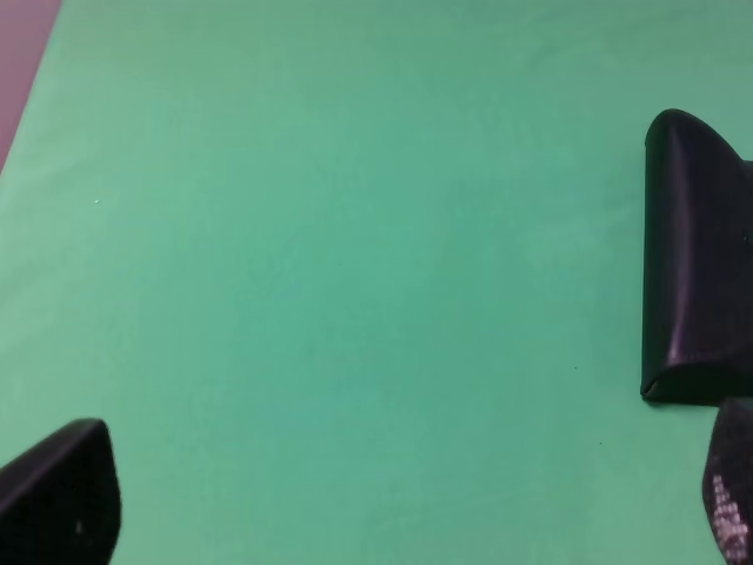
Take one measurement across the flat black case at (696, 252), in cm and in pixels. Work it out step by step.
True size ≈ 15.7 cm
Edge pixels: (696, 118), (696, 404)
Apparent size = 404 − 118 = 286 px
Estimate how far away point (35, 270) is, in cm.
40.6
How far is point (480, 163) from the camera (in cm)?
44.1
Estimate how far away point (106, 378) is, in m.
0.37
